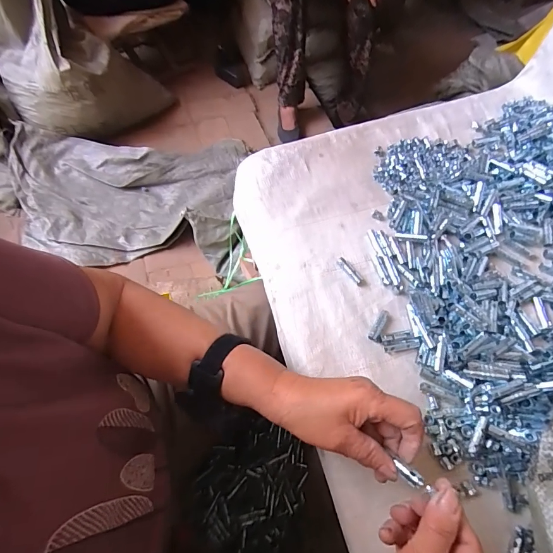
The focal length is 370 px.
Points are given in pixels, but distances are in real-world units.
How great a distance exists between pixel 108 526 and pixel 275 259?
0.331 meters

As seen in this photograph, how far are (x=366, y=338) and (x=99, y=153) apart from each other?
3.181 feet

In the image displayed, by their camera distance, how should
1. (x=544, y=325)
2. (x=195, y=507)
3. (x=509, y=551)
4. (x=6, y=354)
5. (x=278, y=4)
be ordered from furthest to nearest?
(x=278, y=4) > (x=195, y=507) > (x=544, y=325) > (x=509, y=551) > (x=6, y=354)

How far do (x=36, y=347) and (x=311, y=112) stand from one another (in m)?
1.202

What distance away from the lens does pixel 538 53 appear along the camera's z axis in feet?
1.939

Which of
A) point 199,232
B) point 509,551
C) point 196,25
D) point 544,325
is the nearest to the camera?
point 509,551

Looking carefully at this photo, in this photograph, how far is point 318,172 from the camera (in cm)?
56.7

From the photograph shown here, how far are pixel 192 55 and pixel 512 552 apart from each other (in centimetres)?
148.6

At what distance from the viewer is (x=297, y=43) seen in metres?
1.095

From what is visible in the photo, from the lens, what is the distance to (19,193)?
99.3cm

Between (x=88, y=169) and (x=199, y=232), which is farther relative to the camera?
(x=88, y=169)

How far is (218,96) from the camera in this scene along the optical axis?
4.492 feet

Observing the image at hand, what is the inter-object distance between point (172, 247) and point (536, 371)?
2.864 feet

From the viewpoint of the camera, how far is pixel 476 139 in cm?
58.5

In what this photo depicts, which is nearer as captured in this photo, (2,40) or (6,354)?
(6,354)

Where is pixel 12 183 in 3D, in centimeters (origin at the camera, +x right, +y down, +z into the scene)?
(-71.4, -25.1, 100.4)

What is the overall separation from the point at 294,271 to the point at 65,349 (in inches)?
11.01

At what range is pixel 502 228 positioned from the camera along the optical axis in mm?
510

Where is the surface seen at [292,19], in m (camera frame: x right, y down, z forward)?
(0.044, -0.713, 1.041)

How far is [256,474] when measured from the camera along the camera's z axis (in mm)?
644

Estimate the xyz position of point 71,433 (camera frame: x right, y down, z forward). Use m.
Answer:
(-0.158, 0.121, 0.286)

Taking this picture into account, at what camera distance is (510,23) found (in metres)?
1.842

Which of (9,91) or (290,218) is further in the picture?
(9,91)
